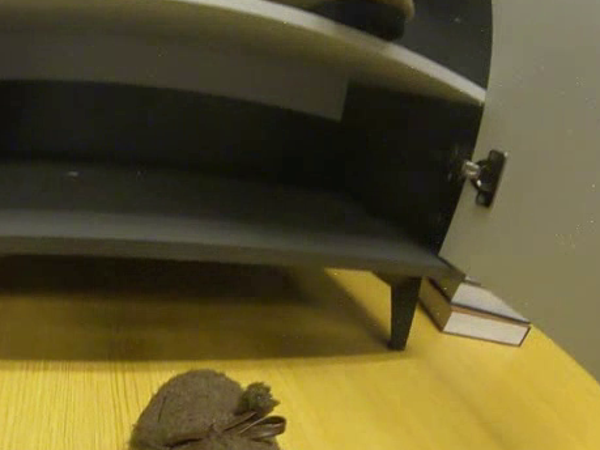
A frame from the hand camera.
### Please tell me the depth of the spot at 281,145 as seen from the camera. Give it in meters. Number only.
0.563

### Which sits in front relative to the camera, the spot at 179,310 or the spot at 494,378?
spot at 179,310

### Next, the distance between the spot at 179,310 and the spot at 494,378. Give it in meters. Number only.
0.361

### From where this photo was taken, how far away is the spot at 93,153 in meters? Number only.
0.457

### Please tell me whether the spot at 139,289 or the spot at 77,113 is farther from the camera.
spot at 77,113

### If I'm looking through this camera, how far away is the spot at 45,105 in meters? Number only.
0.404

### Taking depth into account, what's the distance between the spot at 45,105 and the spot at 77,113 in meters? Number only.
0.041

